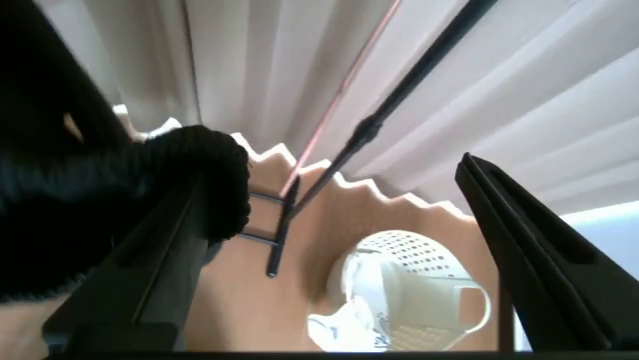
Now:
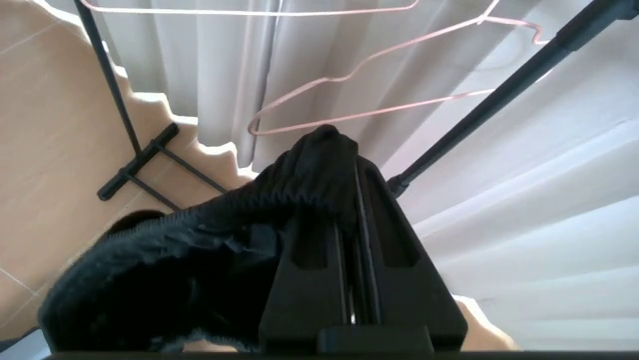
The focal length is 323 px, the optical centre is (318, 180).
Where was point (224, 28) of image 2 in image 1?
out of view
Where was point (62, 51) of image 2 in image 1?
out of view
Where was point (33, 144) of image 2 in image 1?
out of view
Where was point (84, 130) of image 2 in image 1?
out of view
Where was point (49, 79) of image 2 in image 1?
out of view
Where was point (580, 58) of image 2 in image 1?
out of view
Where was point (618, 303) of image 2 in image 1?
[569, 170]
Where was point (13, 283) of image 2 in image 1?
out of view
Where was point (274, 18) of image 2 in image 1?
out of view
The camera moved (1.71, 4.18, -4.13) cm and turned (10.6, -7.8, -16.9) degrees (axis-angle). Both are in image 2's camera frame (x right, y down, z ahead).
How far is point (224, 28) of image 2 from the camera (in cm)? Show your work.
Match in image 1: out of view, so can't triangulate
Depth by eye ≈ 84.9 cm
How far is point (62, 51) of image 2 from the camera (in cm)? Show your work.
Match in image 1: out of view, so can't triangulate
Depth by eye ≈ 133.6 cm
